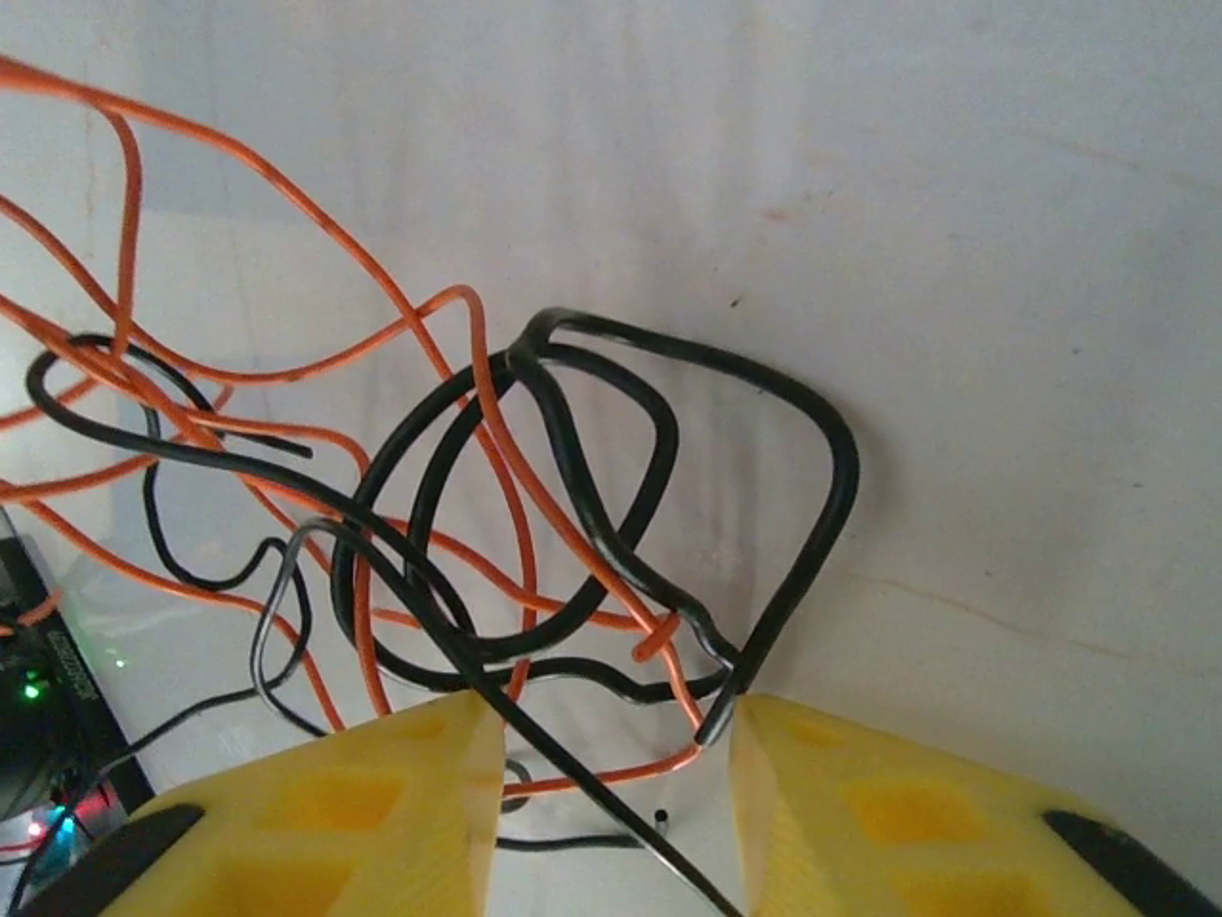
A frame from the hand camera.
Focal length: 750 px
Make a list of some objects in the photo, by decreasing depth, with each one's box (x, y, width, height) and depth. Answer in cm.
1. black cable: [496, 757, 172, 95]; 12.2 cm
2. black cable: [508, 308, 351, 437]; 9.4 cm
3. black cable: [508, 342, 229, 325]; 8.1 cm

